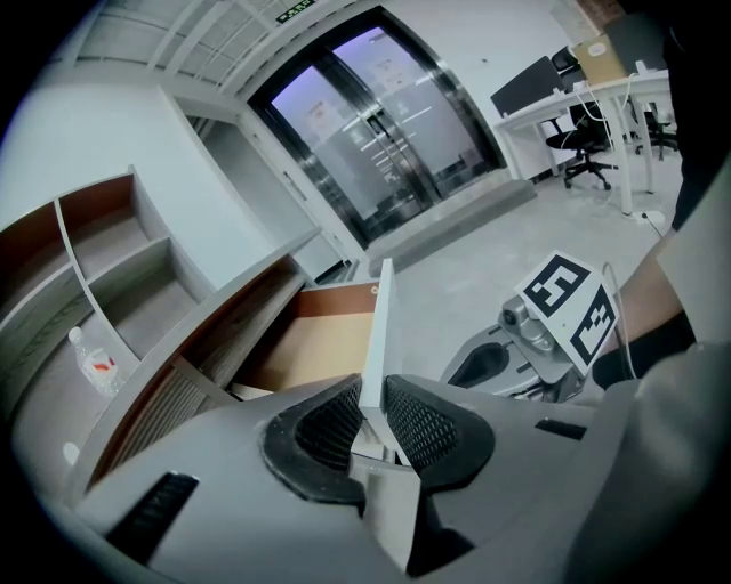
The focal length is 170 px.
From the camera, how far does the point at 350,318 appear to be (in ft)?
0.838

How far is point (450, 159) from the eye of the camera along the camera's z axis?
1.466 metres

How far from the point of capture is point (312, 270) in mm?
2019

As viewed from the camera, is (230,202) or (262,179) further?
(262,179)

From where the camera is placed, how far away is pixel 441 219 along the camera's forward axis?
1697mm

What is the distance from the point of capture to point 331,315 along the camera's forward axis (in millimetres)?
277

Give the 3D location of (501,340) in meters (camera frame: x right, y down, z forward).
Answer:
(0.141, 0.053, 0.156)

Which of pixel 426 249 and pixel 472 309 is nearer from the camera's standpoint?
pixel 472 309

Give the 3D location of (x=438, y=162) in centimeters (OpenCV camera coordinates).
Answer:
(70.7, -135.3, 150.4)

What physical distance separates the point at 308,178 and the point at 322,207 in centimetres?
35.0

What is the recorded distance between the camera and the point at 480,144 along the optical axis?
132.6cm

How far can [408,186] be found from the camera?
167.5 centimetres

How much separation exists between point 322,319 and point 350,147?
6.518ft

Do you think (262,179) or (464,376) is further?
(262,179)

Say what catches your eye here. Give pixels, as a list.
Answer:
- glass door [377,149]

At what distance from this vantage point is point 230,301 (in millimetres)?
144

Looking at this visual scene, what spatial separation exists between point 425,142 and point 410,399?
214.0 cm

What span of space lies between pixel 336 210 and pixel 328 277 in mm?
785
